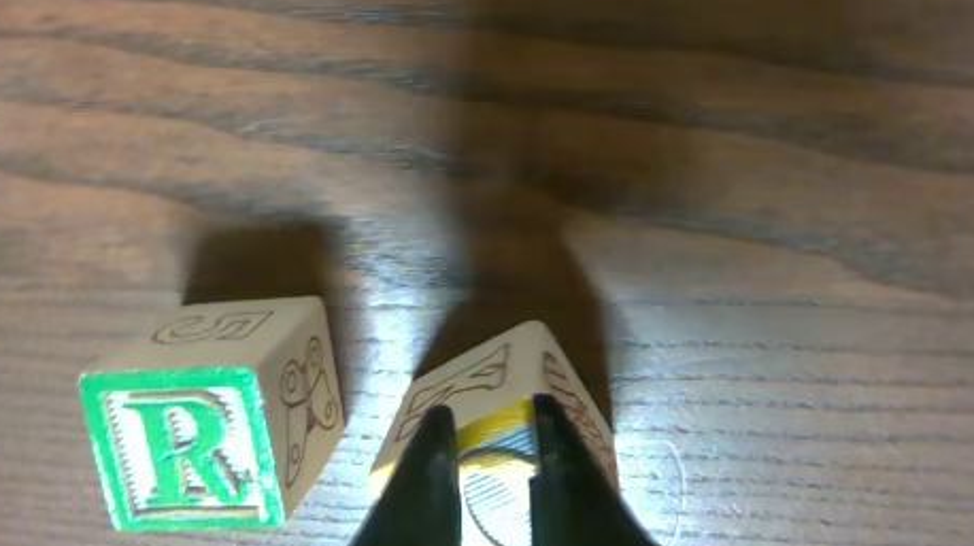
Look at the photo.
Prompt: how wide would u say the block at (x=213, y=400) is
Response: 4.2 cm

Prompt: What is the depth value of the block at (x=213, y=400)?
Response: 10.3 cm

